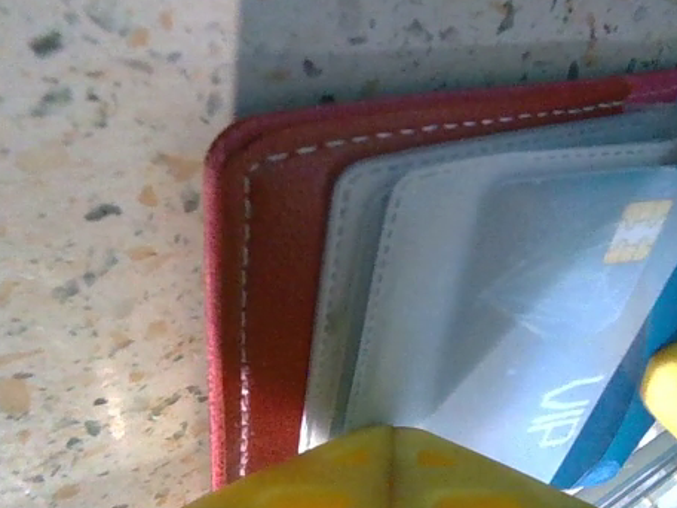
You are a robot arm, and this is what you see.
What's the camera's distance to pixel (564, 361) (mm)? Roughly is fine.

97 mm

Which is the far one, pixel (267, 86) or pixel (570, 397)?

pixel (570, 397)

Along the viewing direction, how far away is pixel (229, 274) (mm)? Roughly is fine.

63 mm

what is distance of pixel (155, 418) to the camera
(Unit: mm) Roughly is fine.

76 mm

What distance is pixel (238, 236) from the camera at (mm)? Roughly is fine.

61 mm

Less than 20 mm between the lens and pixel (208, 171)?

no

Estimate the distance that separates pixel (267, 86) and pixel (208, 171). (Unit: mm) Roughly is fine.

10 mm

